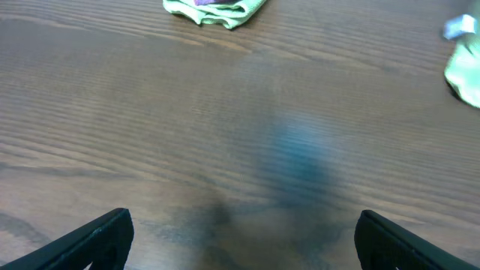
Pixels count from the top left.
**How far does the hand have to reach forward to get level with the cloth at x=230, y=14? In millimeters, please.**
266 millimeters.

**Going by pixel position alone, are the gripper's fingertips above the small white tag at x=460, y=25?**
No.

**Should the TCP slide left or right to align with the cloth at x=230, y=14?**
Left.

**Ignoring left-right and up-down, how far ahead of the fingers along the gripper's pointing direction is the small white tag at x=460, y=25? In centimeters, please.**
31.0 centimeters.

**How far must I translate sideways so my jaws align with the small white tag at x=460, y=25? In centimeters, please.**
31.3 centimeters to the right.

